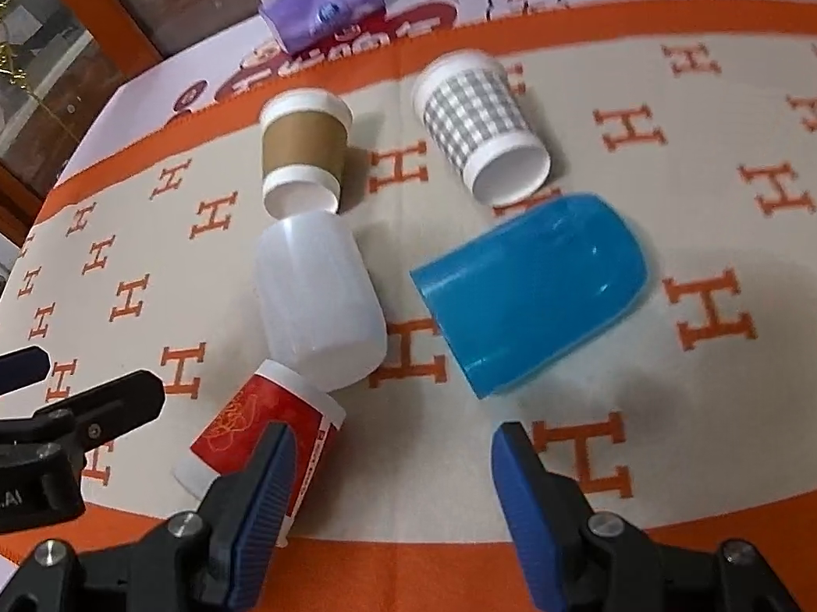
Which lies at the greater depth: the white cup at (324, 322) or the brown-sleeved cup at (307, 125)?

The brown-sleeved cup.

The blue plastic cup at (554, 276) less wide than 4 cm?

No.

What's the depth of the blue plastic cup at (554, 276) in this frame, in cm?

20 cm.

how wide the white cup at (324, 322) is, in cm?

6 cm.

i need the depth for the red paper cup at (276, 392)
(Unit: cm)

22 cm.

How long would the white cup at (324, 322) be if I held it up to a ruler, in cm?

10 cm.

